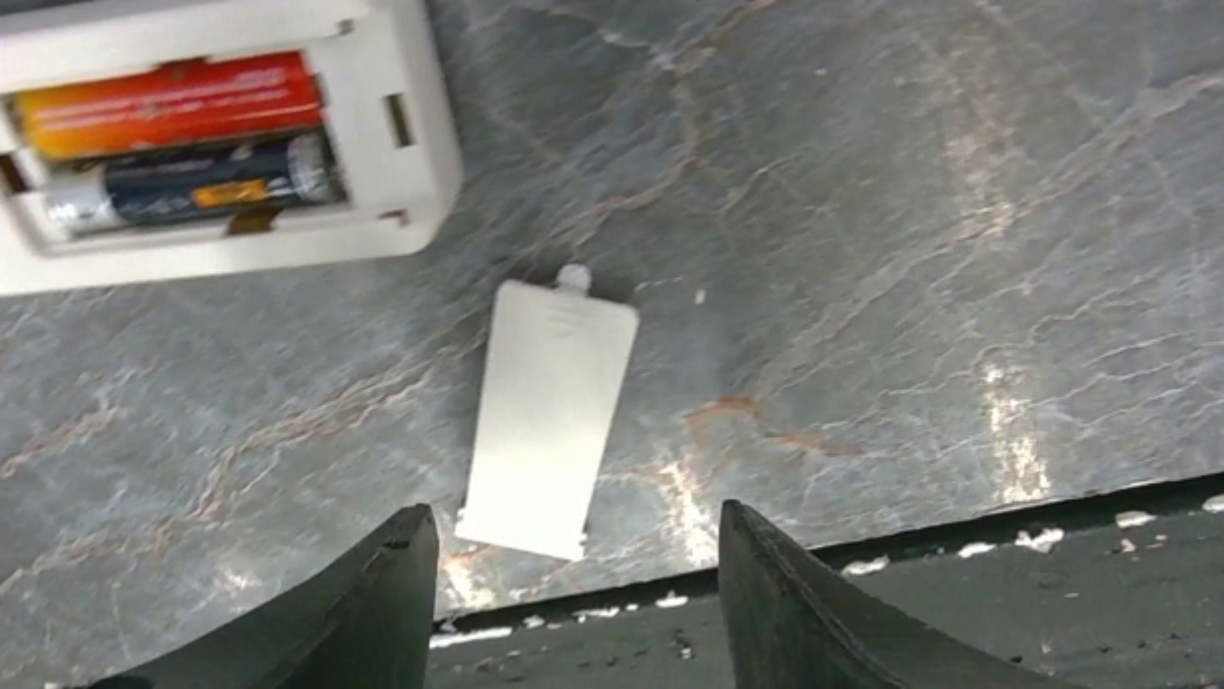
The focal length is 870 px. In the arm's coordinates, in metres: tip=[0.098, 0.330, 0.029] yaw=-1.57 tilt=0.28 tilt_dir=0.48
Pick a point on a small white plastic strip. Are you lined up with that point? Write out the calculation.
Small white plastic strip: at (562, 334)
Spot straight below the gripper: (590, 458)
Gap right in the image ≈ -0.004 m
Gap up in the image ≈ 0.028 m
Image right, in the arm's axes = (cos(yaw), sin(yaw)) = (cos(-1.57), sin(-1.57)) = (0.001, -1.000)
Image up, in the arm's axes = (-sin(yaw), cos(yaw)) = (1.000, 0.001)
Move = gap right × image right + gap up × image up = -0.004 × (0.001, -1.000) + 0.028 × (1.000, 0.001) = (0.028, 0.004) m
Target = tip + move = (0.098, 0.330) + (0.028, 0.004) = (0.126, 0.334) m
Distance to move = √(0.028² + 0.004²) = 0.028 m
Lined up (within 0.02 m)? 0.028 ≥ 0.02, so no
